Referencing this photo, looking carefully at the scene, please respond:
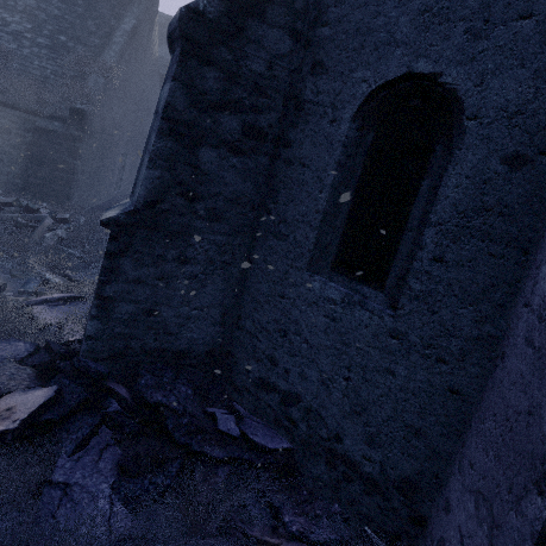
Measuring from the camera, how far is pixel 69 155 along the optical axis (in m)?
11.3

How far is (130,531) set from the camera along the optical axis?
9.22ft

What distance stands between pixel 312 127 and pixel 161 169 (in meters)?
1.49

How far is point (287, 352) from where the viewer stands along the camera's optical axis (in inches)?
152

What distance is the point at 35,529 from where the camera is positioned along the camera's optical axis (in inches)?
99.7

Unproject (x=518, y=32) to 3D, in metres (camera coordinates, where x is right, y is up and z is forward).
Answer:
(1.72, 1.68, 2.46)

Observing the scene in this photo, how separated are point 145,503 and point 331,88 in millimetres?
3797

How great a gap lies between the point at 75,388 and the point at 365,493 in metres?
2.65

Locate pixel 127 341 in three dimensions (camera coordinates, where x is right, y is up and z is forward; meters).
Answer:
(-1.42, -0.67, 3.92)

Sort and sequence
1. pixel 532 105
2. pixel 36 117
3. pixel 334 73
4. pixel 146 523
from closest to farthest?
pixel 532 105 < pixel 146 523 < pixel 334 73 < pixel 36 117

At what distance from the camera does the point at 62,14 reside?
44.1 feet

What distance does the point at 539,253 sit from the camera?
2307 mm

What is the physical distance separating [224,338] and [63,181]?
965 centimetres

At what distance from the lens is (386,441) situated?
10.4 feet

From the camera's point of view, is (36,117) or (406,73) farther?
(36,117)

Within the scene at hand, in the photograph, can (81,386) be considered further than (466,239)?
Yes

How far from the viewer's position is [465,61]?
8.84ft

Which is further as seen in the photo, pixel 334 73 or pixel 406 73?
pixel 334 73

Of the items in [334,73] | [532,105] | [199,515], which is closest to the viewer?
[532,105]

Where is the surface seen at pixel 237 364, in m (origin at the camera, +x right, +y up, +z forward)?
(-0.38, -1.01, 4.34)

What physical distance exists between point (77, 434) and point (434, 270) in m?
3.08

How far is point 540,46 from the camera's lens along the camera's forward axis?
2.38 meters

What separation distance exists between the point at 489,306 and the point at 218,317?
268 cm
